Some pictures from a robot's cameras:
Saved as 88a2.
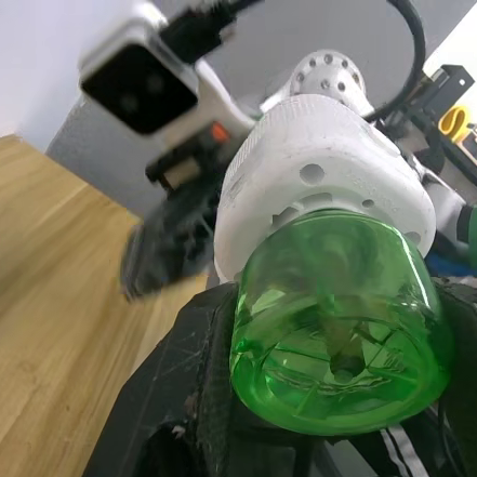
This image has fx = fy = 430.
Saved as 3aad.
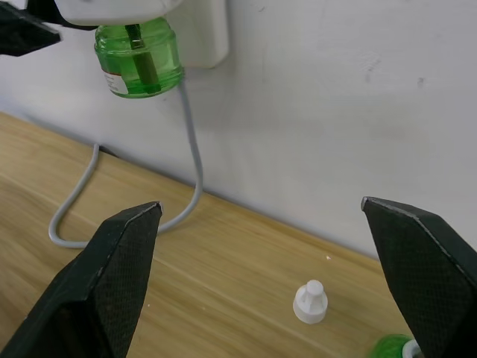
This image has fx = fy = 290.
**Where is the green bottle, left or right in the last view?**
Left

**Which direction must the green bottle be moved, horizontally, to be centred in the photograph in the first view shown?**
Left

